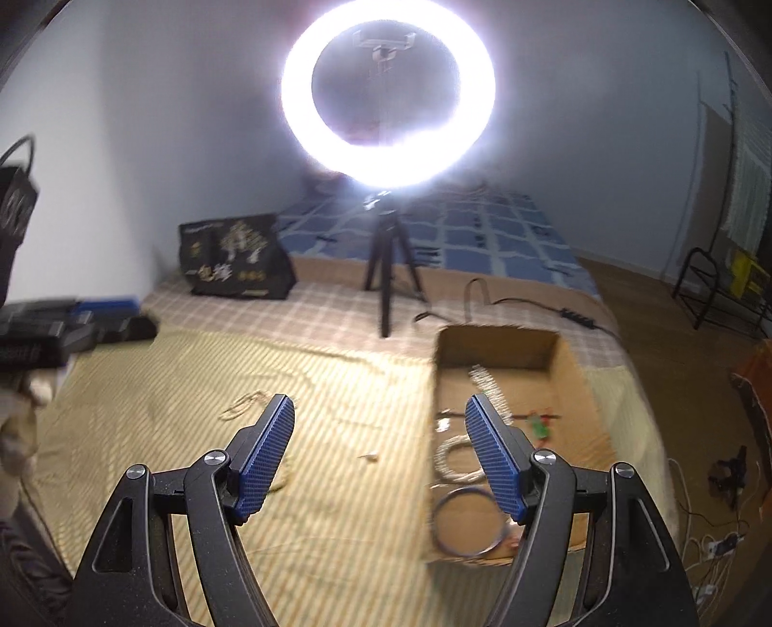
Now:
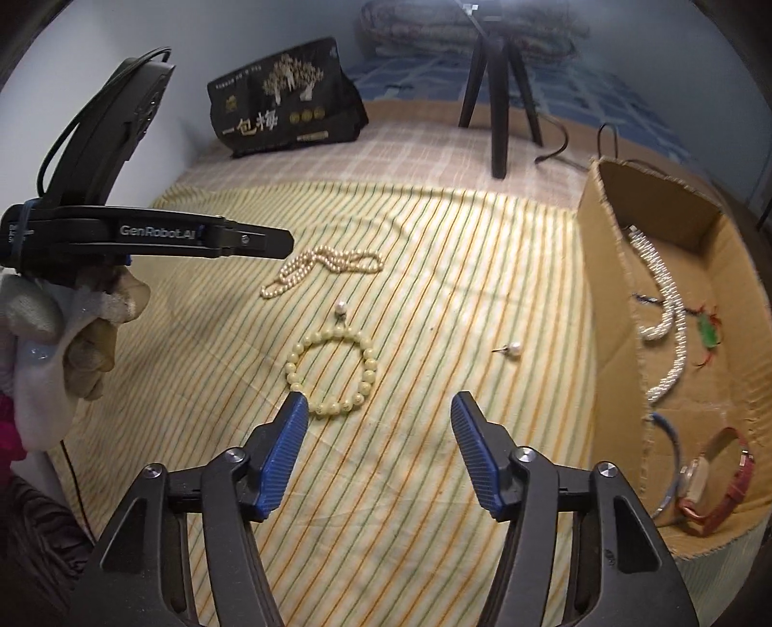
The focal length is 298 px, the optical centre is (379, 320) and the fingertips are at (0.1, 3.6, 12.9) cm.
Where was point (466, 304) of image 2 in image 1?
[346, 430]
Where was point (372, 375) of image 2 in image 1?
[289, 470]
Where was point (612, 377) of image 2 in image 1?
[430, 469]
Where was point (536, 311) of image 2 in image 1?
[391, 432]
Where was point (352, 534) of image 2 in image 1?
[281, 558]
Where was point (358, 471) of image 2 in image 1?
[282, 522]
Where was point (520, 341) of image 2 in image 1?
[378, 450]
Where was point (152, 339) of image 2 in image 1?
[136, 436]
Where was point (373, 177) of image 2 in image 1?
[295, 338]
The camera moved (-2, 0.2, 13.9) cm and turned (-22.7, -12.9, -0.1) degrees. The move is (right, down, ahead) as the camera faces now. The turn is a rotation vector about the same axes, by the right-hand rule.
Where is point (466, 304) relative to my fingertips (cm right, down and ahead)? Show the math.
In image 1: (346, 430)
Lens distortion: too large to triangulate
Depth ≈ 18.9 cm
Right of the camera ≈ 5.7 cm
Down from the camera ≈ -1.1 cm
Offset = (right, down, depth) - fingertips = (5.7, -1.1, 18.9) - (0.1, 3.6, 12.9) = (5.6, -4.7, 6.0) cm
Between the fingers? no
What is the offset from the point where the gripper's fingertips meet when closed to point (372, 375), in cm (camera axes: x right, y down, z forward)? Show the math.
In image 1: (289, 470)
Lens distortion: too large to triangulate
Depth ≈ 17.4 cm
Right of the camera = (x - centre x) · depth / focal length = (372 - 379) · 17.4 / 298 = -0.4 cm
Down from the camera = (y - centre y) · depth / focal length = (375 - 320) · 17.4 / 298 = 3.2 cm
Offset = (right, down, depth) - fingertips = (-0.4, 3.2, 17.4) - (0.1, 3.6, 12.9) = (-0.5, -0.4, 4.5) cm
Between the fingers? no
